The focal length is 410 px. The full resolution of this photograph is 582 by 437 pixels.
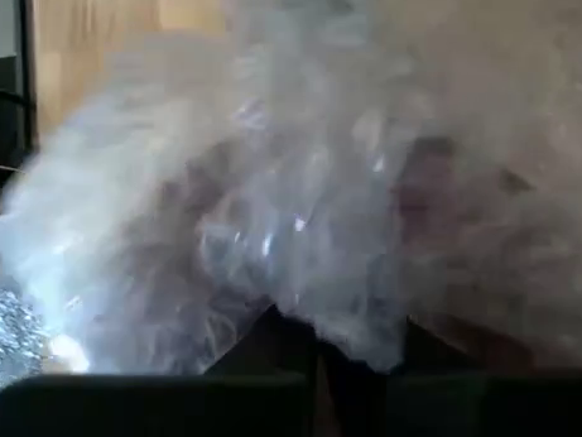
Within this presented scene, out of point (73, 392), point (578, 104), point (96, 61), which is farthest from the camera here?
point (96, 61)

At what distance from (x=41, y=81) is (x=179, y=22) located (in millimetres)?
89

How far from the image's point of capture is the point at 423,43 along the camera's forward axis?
0.484ft

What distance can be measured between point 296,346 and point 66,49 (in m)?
0.21

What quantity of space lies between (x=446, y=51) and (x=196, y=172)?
101mm

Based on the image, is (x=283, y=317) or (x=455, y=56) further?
(x=455, y=56)

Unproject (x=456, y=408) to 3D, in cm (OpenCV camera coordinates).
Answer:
(1.7, 2.0, 4.3)

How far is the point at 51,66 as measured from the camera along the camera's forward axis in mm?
213

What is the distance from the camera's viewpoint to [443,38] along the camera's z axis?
0.15 m

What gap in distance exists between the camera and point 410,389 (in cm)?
5.2

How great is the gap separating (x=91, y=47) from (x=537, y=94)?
20.0 centimetres

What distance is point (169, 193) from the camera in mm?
109

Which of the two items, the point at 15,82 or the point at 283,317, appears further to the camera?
the point at 15,82

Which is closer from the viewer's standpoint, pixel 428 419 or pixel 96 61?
pixel 428 419

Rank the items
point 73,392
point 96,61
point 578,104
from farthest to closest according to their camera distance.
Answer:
point 96,61
point 578,104
point 73,392

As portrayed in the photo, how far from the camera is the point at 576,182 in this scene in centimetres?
13.1

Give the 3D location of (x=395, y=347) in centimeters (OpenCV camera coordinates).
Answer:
(1.7, 2.1, 6.5)

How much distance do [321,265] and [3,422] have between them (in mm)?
67

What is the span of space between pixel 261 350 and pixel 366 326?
0.02 m

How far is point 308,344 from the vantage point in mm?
65

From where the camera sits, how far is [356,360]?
0.07 meters

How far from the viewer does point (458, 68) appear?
14.5cm

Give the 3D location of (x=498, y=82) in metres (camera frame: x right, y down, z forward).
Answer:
(0.072, -0.047, 0.143)
